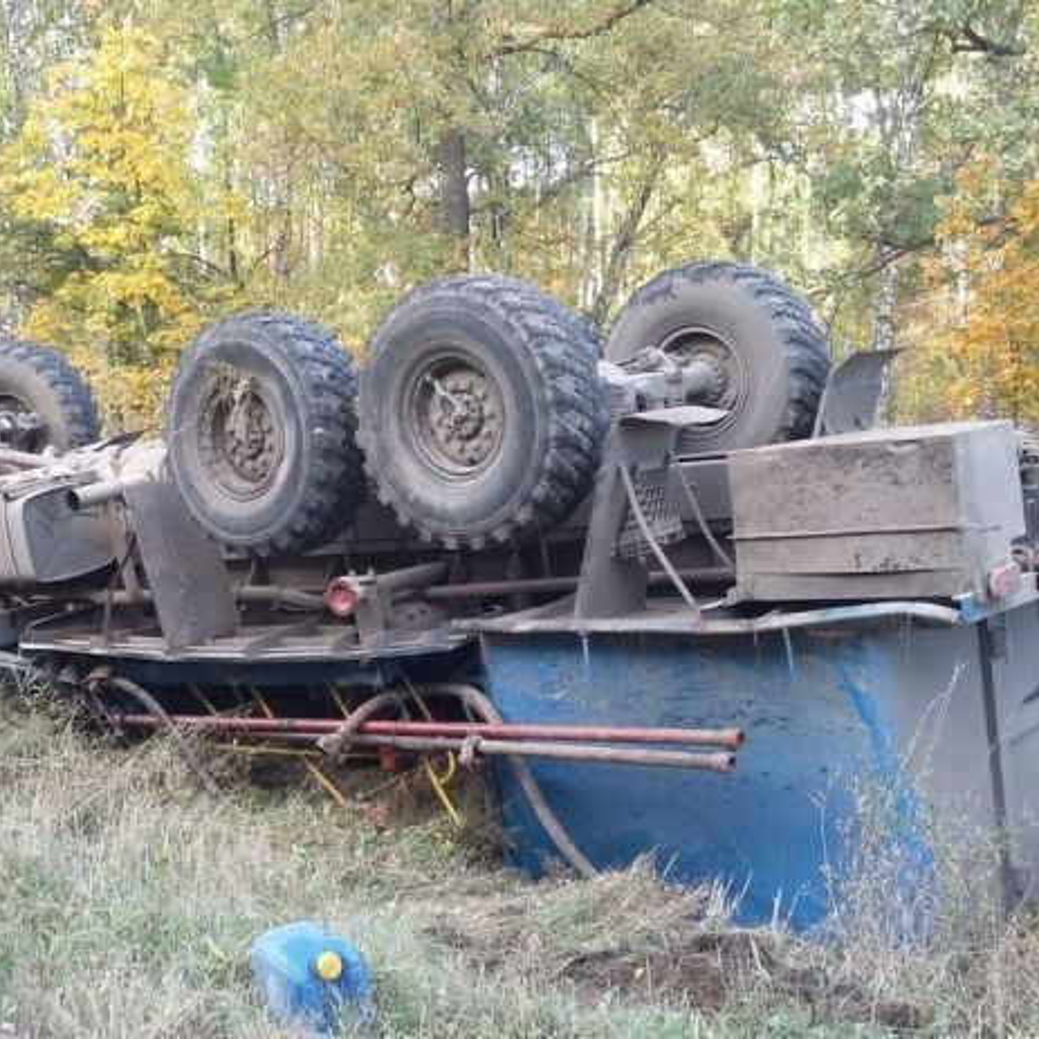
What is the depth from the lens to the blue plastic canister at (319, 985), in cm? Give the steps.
Edge pixels: (253, 978), (372, 978)
Real span across the view: about 27.6 cm
Apparent span = 372 - 253 = 119 px
Focal length: about 1470 px
Depth = focal length * real span / apparent span = 1470 * 27.6 / 119 = 340.9 cm
